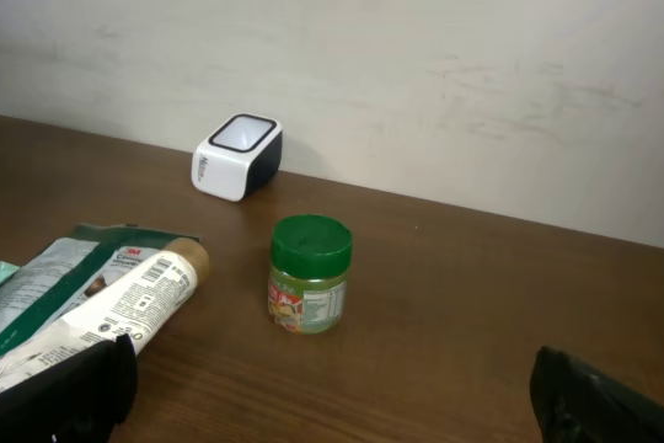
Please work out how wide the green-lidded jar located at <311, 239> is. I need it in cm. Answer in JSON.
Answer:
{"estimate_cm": 6.0}
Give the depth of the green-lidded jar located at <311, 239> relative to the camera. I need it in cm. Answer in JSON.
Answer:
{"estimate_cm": 31.7}
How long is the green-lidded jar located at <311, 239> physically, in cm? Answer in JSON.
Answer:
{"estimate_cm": 9.9}
